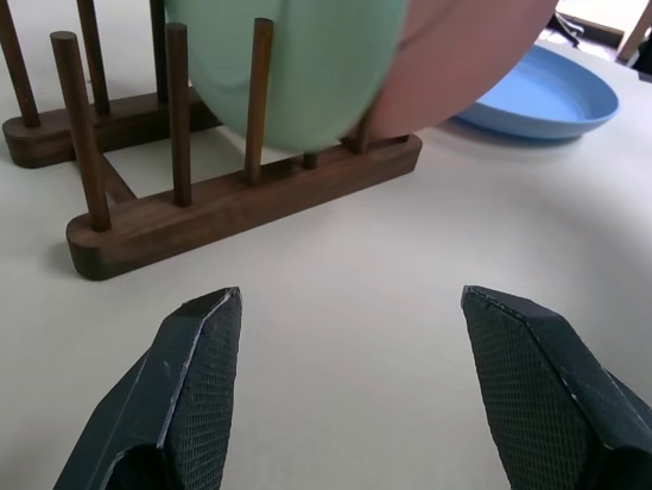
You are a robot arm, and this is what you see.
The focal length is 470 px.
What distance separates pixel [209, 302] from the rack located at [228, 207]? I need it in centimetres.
approximately 14.2cm
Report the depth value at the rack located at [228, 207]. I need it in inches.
approximately 8.8in
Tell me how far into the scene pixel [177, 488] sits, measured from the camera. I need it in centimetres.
approximately 6.0cm
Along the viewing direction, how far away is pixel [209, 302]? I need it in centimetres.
approximately 8.8cm
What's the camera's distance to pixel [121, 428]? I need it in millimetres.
approximately 60mm
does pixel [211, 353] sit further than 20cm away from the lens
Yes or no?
no
